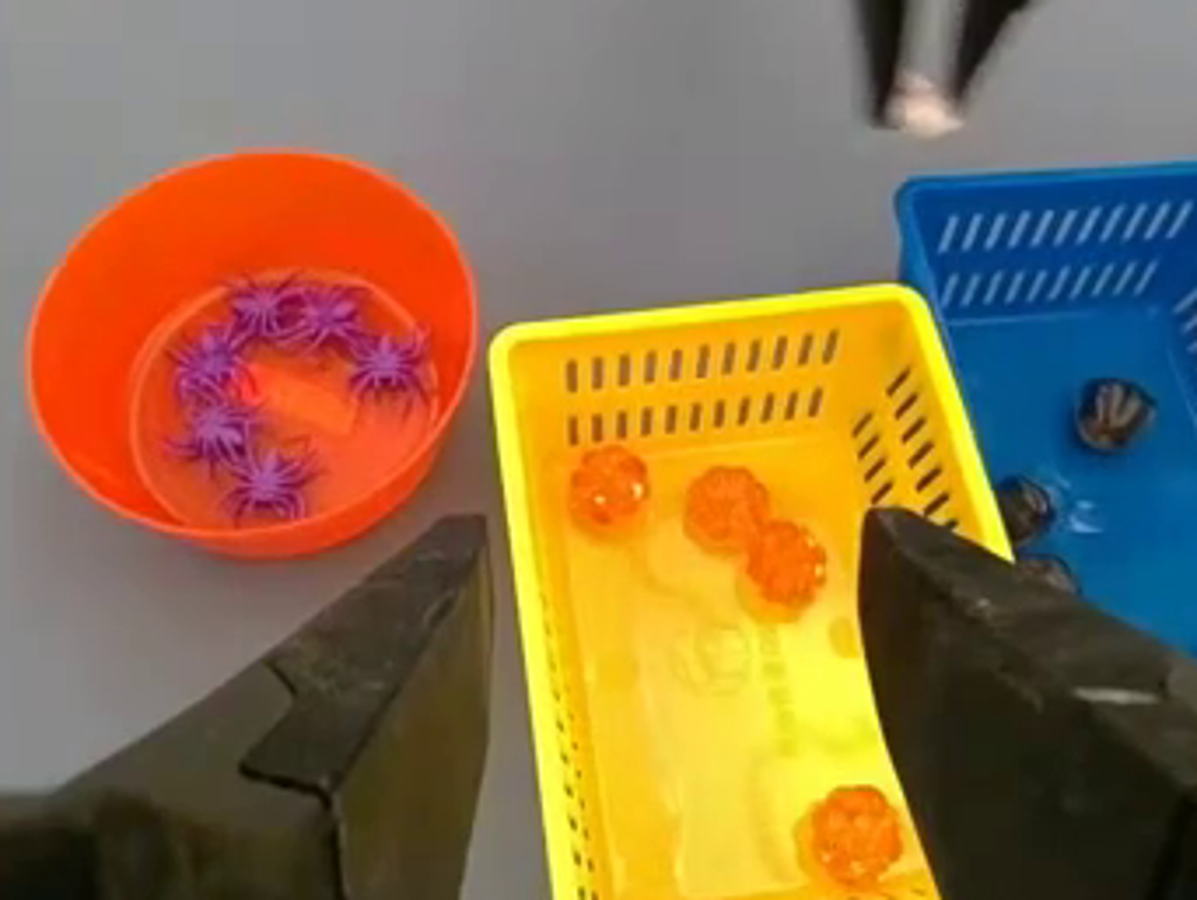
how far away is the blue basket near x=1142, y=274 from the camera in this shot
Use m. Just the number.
0.347

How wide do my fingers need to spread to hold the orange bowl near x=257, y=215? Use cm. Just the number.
11.5

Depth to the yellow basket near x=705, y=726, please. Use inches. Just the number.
11.5

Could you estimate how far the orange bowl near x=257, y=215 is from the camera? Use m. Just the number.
0.340

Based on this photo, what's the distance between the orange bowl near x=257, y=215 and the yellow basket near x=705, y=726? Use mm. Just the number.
195

